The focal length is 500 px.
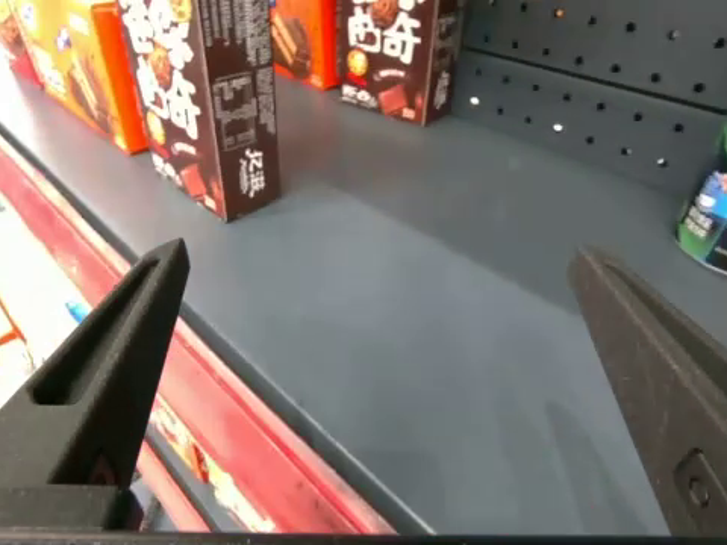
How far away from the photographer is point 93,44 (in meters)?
0.34

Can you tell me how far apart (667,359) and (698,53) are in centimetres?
34.7

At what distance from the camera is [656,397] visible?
9.1 centimetres

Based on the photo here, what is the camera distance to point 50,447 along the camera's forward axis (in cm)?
6.6

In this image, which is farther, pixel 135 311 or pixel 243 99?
pixel 243 99

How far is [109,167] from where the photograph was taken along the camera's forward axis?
1.182 feet

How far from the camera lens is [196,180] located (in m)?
0.32

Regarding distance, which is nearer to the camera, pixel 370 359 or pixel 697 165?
pixel 370 359

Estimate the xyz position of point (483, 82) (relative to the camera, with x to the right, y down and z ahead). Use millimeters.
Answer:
(105, -167, 433)

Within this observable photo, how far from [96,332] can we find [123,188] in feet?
0.95

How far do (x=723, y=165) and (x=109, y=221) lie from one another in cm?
37.7

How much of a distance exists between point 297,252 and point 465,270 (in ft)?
0.33

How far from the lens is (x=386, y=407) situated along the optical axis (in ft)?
0.74

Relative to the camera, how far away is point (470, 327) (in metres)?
0.26

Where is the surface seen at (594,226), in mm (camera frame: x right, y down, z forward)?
(158, -32, 341)

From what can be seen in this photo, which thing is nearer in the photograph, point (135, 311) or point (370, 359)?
point (135, 311)

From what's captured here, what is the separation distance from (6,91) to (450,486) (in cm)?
53.0

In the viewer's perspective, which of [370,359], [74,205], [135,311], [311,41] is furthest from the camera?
[311,41]

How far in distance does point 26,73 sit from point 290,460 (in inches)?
19.55

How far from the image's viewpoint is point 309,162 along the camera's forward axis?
0.38 m

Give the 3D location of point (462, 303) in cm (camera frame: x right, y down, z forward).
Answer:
(5.5, 1.7, 27.6)

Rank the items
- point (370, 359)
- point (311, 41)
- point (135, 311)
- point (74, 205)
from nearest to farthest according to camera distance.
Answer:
point (135, 311) → point (370, 359) → point (74, 205) → point (311, 41)

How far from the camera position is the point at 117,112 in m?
0.36
